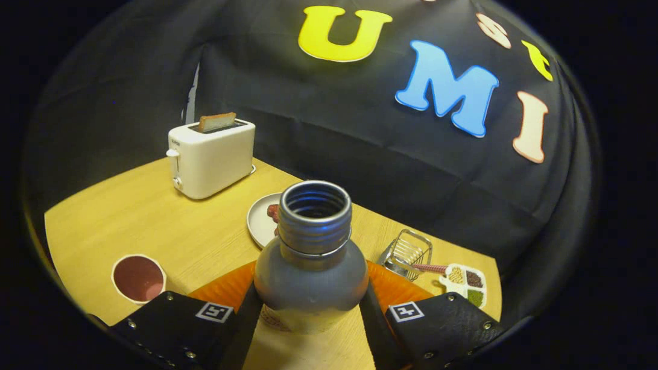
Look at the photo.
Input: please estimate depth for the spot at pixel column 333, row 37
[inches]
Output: about 19.0 in
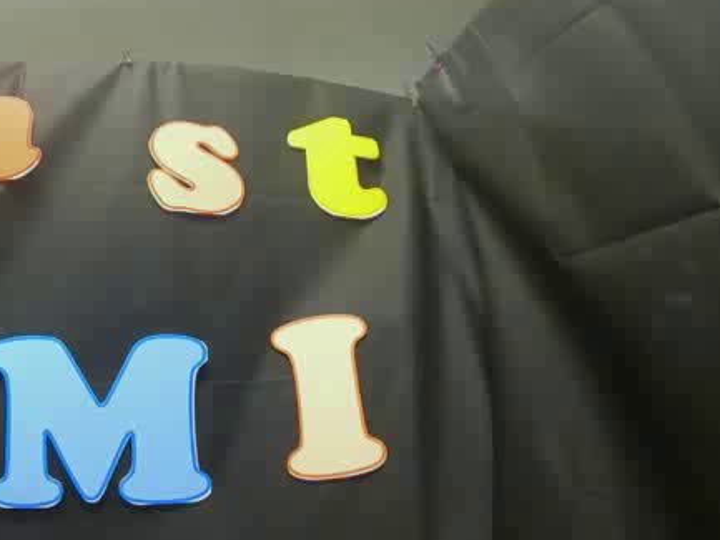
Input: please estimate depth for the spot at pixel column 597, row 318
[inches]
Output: about 30.4 in
